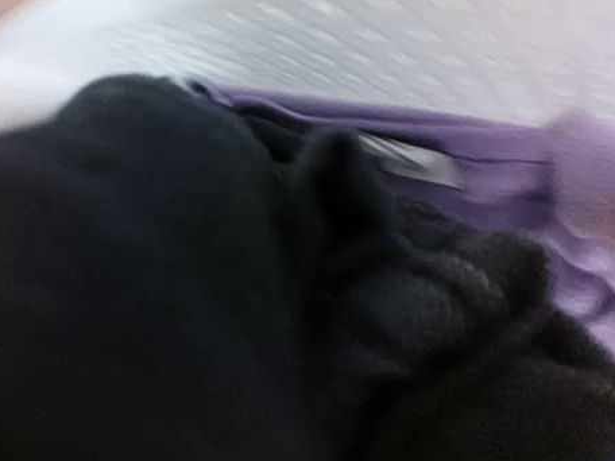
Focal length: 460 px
(1) Which of the two, point (467, 457) or point (430, 237), is further from the camera?
Solution: point (430, 237)
(2) At what distance from the camera does point (349, 445) appear? No need to be exact.
Solution: Maybe 3 in.
(3) How far does point (478, 414) sit from point (521, 297)? No need to be exact.
Solution: Estimated: 1 in.
(4) Tell me the distance between the camera and point (521, 297). No need to be exact.
Solution: About 3 in from the camera.
